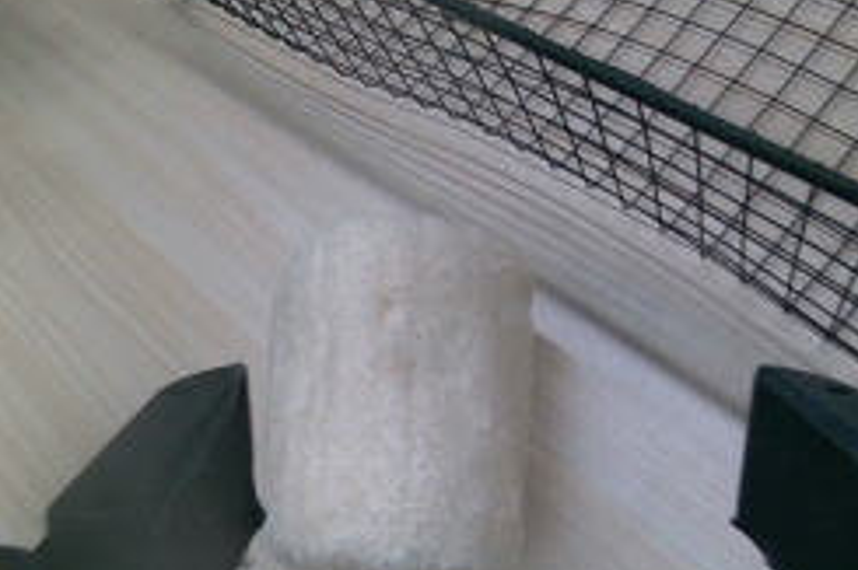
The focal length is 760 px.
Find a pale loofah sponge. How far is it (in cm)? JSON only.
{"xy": [400, 333], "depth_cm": 16.5}
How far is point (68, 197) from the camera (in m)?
0.301
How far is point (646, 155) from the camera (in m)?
0.227
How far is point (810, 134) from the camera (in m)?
0.213
